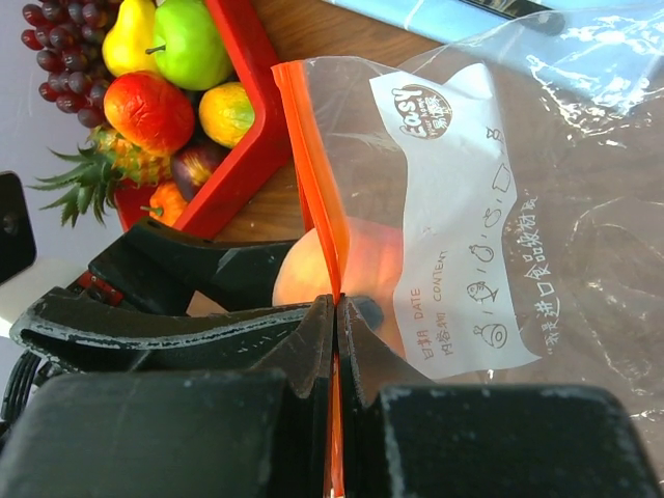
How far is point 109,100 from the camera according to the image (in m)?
0.35

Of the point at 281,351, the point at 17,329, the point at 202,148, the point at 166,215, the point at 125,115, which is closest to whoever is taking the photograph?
the point at 281,351

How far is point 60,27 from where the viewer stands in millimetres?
391

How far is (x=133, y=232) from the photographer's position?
220 millimetres

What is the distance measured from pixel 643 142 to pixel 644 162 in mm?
11

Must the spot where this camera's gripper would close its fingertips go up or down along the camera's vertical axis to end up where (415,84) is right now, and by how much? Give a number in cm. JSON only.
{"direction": "up", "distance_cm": 11.1}

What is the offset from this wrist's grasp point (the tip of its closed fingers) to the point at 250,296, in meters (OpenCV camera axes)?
(-0.050, 0.005, 0.085)

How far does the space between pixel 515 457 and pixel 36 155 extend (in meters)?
0.73

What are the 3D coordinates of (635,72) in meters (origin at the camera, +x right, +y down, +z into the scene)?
(0.166, -0.103, 0.227)

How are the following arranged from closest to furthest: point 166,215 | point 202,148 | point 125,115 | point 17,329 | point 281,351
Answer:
point 281,351 < point 17,329 < point 125,115 < point 202,148 < point 166,215

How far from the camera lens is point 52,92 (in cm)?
41.5

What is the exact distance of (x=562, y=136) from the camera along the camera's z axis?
0.25 meters

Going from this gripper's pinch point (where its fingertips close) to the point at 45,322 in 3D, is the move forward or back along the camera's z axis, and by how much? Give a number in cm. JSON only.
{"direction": "back", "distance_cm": 2.2}

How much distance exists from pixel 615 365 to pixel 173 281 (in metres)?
0.26

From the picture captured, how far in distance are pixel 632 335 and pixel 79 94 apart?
508 millimetres

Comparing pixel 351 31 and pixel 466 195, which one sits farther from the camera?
pixel 351 31

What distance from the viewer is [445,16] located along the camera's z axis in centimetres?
29.3

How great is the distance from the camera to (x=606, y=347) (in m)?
0.23

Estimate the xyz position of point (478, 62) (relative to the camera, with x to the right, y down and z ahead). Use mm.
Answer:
(92, -128, 269)

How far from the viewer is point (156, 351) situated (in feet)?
0.45

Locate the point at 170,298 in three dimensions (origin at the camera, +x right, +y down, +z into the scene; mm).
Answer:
(-88, 22, 211)

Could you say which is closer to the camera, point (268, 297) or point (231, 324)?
point (231, 324)

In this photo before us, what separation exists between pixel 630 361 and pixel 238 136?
348 millimetres

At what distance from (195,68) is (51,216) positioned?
39.3 centimetres

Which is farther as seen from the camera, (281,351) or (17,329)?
(17,329)

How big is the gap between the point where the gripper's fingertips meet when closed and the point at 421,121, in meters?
0.12

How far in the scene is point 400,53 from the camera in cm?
32.6
